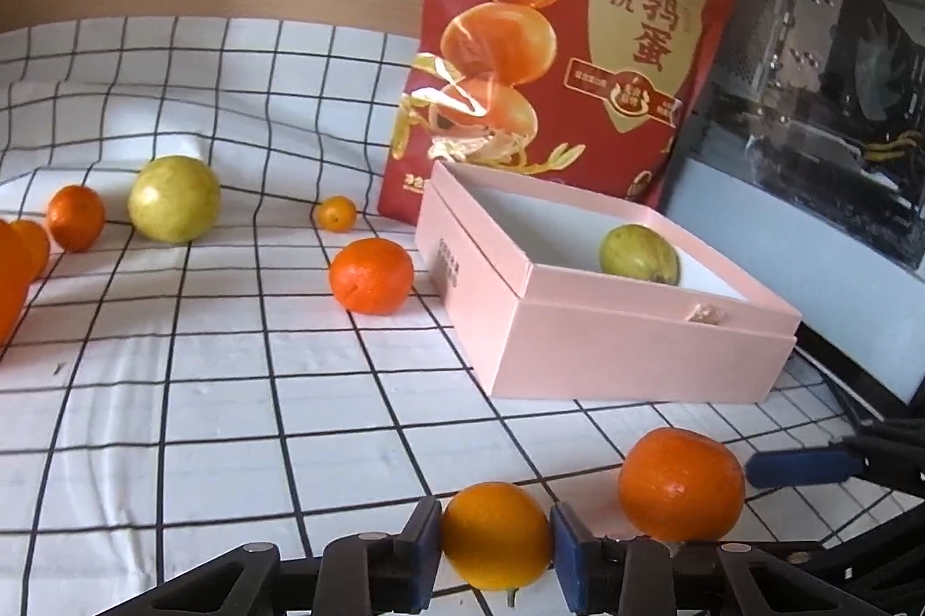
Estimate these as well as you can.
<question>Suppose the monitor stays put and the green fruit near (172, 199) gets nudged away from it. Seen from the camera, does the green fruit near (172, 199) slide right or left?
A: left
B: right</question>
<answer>A</answer>
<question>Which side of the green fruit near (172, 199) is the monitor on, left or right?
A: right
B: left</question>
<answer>A</answer>
